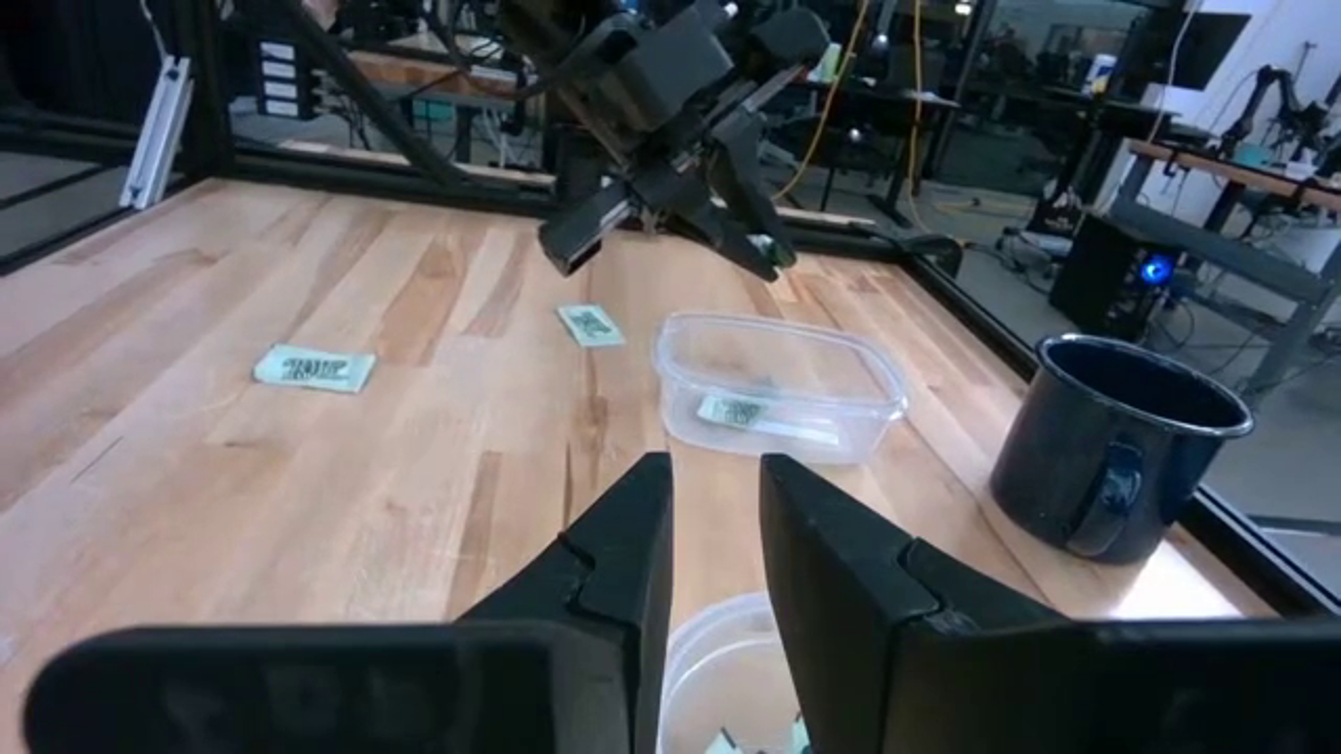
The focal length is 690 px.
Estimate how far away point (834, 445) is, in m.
0.392
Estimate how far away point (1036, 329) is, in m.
3.127
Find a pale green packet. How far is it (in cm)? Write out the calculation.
Position in the image: (296, 367)
Opposite edges: (259, 362), (367, 374)
Size in the image = sqrt((367 - 259)^2 + (374 - 362)^2) = 109 px
True size ≈ 6.2 cm
Depth = focal length * true size / size in the image = 690 * 6.2 / 109 = 39.2 cm
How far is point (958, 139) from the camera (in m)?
4.206
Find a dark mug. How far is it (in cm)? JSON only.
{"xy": [1128, 419], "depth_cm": 31.5}
